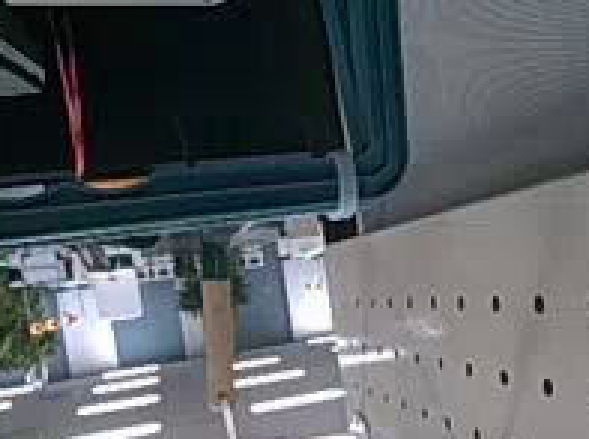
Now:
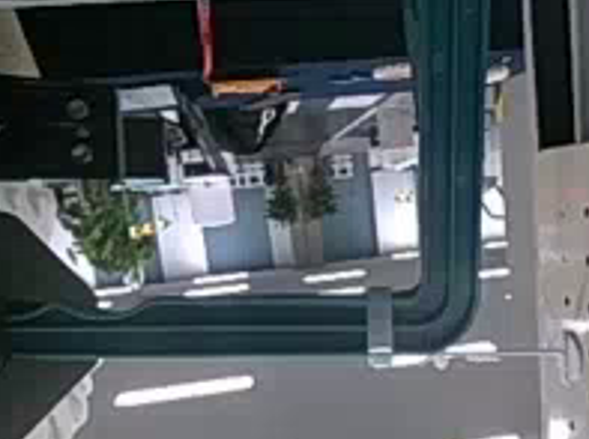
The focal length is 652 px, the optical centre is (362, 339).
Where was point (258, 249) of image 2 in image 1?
[170, 340]
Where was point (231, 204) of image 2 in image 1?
[139, 297]
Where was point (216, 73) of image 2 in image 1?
[88, 172]
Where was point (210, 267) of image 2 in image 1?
[120, 361]
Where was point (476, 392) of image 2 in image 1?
out of view
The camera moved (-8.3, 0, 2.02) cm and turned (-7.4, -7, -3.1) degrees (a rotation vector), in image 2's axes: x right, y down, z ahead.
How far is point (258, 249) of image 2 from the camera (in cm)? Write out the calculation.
Same point in image 1: (170, 340)
Lens distortion: small
Corrected for the turn = (170, 340) rotated by (7.4, 7, 3.1) degrees = (255, 248)
Parallax in x = 255 − 258 = -3 px, too small to triangulate
Depth ≈ 759.1 cm
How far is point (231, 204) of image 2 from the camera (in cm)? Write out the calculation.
Same point in image 1: (139, 297)
Lens distortion: small
Corrected for the turn = (139, 297) rotated by (7.4, 7, 3.1) degrees = (227, 204)
Parallax in x = 227 − 231 = -4 px, too small to triangulate
Depth ≈ 766.8 cm
